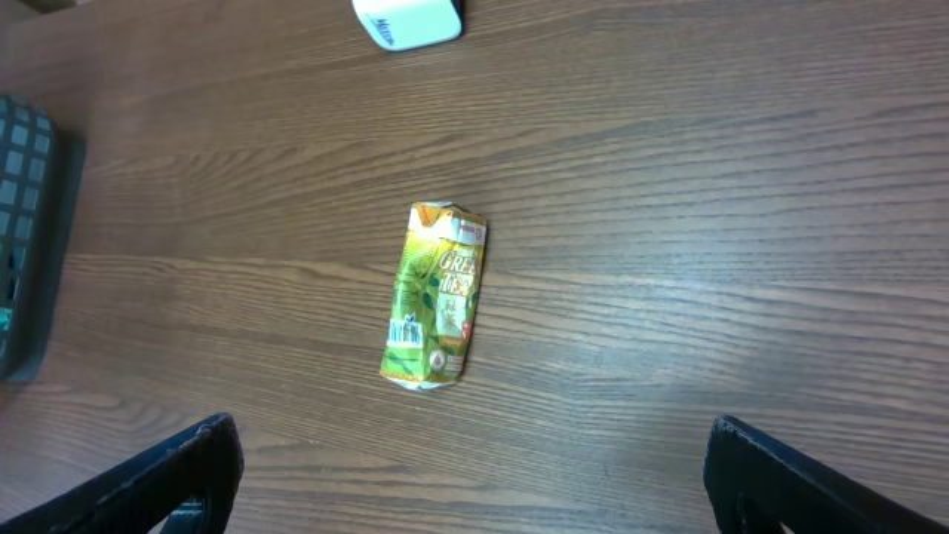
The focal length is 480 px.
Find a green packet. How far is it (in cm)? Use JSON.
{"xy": [442, 252], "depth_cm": 35.4}
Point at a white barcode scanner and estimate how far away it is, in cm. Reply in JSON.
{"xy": [407, 24], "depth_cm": 42.7}
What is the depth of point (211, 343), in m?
0.49
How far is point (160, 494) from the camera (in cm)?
7.1
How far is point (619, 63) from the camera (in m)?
0.38
